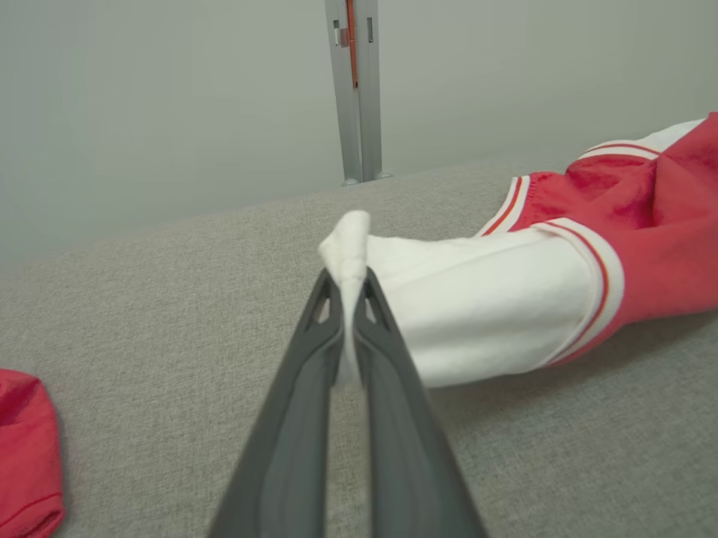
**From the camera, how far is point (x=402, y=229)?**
Along the camera's viewing axis, point (x=402, y=229) is 29.6 cm out.

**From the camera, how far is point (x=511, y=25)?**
Along the camera's viewing axis, point (x=511, y=25) is 62.3 cm out.

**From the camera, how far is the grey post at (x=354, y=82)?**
Along the camera's viewing axis, the grey post at (x=354, y=82) is 60.9 cm out.

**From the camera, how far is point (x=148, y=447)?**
Along the camera's viewing axis, point (x=148, y=447) is 16.8 cm out.

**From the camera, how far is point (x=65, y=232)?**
Along the camera's viewing axis, point (x=65, y=232) is 60.6 cm out.

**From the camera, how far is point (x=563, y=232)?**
Along the camera's viewing axis, point (x=563, y=232) is 14.3 cm out.

